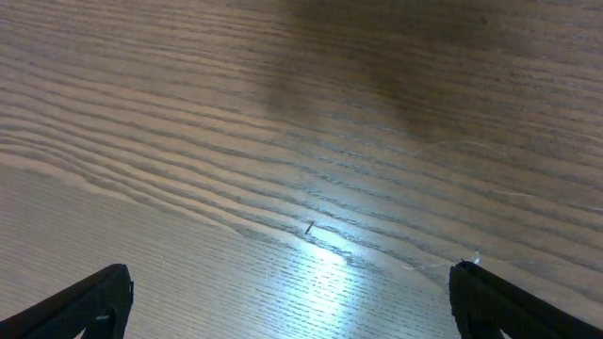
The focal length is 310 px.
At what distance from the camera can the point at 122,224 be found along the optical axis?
0.767 ft

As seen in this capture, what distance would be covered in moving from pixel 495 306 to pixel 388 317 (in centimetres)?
15.2

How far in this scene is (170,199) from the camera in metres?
0.221

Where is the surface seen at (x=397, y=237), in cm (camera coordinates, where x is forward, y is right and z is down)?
(19.1, 5.9, 4.2)

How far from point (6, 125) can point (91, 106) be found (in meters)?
0.084

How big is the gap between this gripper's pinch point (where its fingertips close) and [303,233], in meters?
0.109

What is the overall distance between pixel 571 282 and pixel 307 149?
0.172 metres

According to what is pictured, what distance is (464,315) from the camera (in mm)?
76

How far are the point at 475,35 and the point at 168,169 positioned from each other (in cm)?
21.0

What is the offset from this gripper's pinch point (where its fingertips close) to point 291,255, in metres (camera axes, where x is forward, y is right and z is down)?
(0.113, -0.007, 0.024)

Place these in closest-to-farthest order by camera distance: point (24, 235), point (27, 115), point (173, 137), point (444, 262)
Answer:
point (444, 262) < point (173, 137) < point (27, 115) < point (24, 235)

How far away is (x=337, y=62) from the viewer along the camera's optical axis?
182mm

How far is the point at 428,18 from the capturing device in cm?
16.9

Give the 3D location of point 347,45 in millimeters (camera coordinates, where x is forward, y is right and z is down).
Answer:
(180, 26, -73)

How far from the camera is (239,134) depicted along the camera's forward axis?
0.663ft

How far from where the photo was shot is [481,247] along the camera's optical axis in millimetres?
182

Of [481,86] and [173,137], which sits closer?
[481,86]

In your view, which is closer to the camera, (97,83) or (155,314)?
(97,83)

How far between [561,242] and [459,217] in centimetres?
5.6

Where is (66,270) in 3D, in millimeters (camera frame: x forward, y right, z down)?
(253, -198, 84)

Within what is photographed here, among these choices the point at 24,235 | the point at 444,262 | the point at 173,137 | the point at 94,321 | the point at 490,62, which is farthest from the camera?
the point at 24,235

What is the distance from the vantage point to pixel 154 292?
0.236m

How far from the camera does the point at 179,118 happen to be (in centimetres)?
20.9

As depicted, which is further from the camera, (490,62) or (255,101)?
(255,101)

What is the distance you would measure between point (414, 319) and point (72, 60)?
0.299 m

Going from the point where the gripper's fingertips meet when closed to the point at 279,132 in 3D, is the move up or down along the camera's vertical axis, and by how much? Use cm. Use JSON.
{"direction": "up", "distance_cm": 5.8}

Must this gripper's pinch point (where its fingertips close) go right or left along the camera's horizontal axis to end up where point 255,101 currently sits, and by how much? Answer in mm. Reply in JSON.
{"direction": "left", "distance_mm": 29}
